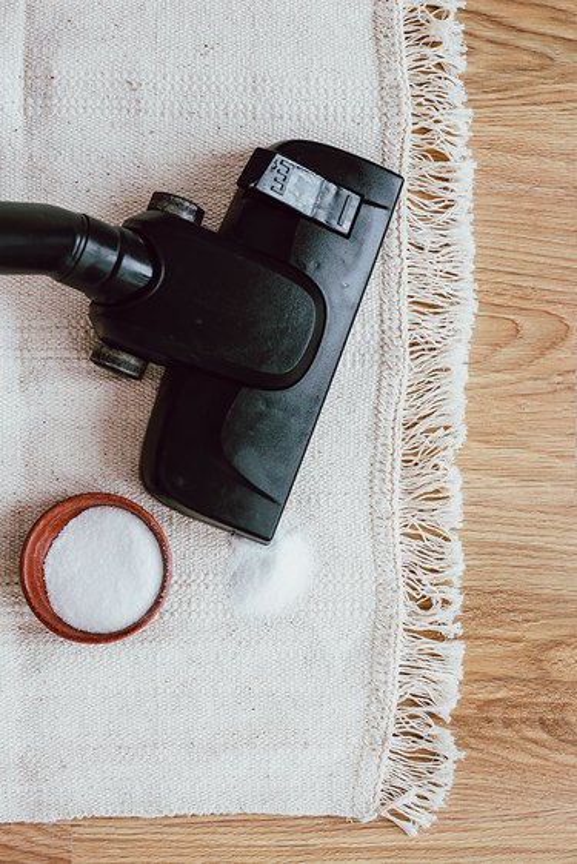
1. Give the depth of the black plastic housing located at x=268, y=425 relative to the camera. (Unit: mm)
1048mm
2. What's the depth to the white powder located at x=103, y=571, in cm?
104.3cm
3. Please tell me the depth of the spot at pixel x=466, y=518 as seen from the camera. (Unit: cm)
112.9cm
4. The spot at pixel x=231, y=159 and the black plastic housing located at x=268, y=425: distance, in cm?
20.1cm
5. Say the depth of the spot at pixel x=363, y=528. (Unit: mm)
1106mm
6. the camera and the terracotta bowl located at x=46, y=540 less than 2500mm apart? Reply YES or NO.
YES
